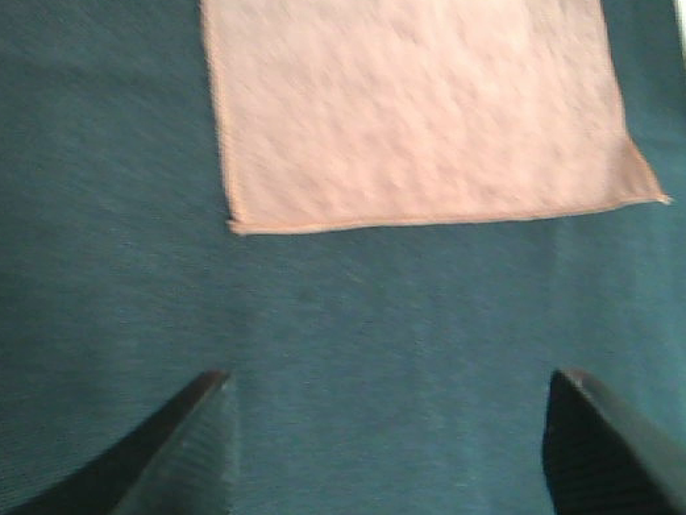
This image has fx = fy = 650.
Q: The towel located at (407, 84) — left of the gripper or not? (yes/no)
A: No.
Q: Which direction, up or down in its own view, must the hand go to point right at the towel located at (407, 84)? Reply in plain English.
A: From the wrist cam's viewpoint, getting the tool on the towel located at (407, 84) means going up.
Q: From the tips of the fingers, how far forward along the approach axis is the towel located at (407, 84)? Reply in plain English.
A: In the pointing direction, the distance still to close between the jaws and the towel located at (407, 84) is 276 mm.
